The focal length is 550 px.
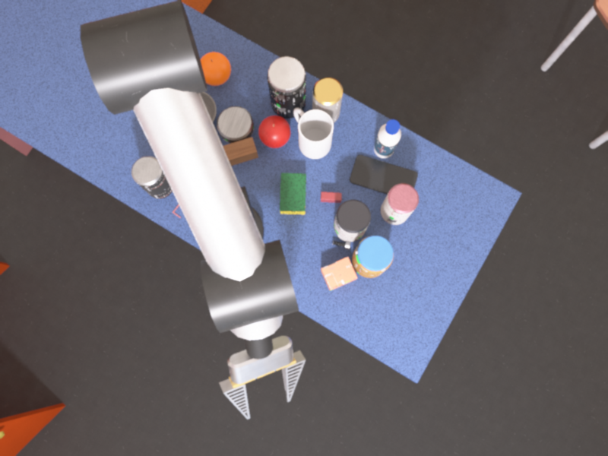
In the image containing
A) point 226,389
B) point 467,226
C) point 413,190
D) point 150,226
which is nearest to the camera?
point 226,389

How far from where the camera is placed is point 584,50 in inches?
91.95

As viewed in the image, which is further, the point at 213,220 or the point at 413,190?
the point at 413,190

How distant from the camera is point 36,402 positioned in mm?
2055

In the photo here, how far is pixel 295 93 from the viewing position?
3.966 feet

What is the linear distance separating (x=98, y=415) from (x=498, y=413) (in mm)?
1476

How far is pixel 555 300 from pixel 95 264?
1.779 meters

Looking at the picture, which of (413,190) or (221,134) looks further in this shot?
(221,134)

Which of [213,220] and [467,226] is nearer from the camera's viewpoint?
[213,220]

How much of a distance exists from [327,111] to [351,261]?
0.345 metres

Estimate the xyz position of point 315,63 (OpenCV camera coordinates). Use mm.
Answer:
(49, -690, 2327)

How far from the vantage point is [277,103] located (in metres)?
1.262

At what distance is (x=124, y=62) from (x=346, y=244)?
2.424ft

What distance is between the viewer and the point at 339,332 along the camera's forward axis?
1235mm

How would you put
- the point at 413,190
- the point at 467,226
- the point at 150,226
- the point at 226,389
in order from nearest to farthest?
the point at 226,389 < the point at 413,190 < the point at 467,226 < the point at 150,226

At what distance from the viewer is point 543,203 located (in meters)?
2.203

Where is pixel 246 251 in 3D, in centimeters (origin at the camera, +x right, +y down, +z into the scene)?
(-7.7, 3.1, 74.1)

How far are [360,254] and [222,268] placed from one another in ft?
1.525

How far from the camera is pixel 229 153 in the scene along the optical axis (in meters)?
1.276

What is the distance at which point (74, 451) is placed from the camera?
2.021 meters

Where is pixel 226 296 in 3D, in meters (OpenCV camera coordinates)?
(-0.104, 0.093, 0.746)

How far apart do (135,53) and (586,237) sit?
6.692 ft

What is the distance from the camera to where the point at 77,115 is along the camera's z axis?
134.0 cm
